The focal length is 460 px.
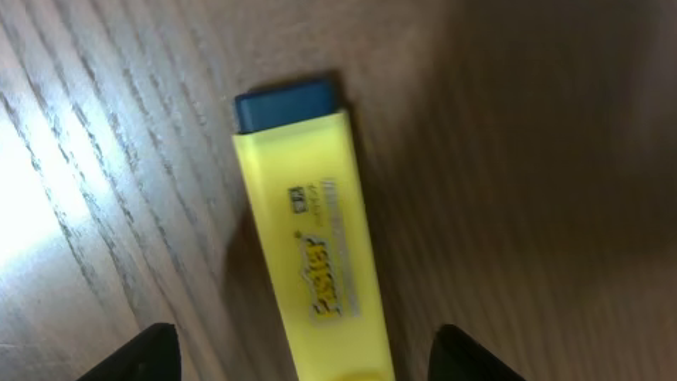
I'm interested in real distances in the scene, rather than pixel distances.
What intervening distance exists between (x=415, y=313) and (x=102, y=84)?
10.1 centimetres

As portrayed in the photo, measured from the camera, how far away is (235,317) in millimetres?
123

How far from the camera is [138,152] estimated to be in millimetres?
108

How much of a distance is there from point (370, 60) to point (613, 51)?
0.063 meters

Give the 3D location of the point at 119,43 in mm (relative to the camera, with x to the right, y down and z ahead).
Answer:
(-50, -34, 101)

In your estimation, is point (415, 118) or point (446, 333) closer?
point (446, 333)

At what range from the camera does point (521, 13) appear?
11.4cm

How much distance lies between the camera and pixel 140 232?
0.113 m

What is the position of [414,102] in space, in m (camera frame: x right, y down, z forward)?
(0.018, -0.022, 0.116)

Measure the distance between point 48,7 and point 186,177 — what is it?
0.159ft

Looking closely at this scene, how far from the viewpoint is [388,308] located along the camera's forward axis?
5.08 inches

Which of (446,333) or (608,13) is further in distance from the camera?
(608,13)

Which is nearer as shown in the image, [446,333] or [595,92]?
[446,333]

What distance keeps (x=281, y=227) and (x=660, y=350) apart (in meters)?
0.127

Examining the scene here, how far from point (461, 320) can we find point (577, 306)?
0.115ft

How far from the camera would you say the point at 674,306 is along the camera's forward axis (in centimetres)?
14.5

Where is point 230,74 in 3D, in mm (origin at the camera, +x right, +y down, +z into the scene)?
(-26, -27, 107)

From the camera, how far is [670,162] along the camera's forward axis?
0.132m

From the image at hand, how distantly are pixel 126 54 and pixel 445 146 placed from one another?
0.080m

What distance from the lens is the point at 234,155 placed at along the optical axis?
4.40 inches

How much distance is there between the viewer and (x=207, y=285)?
0.392 ft
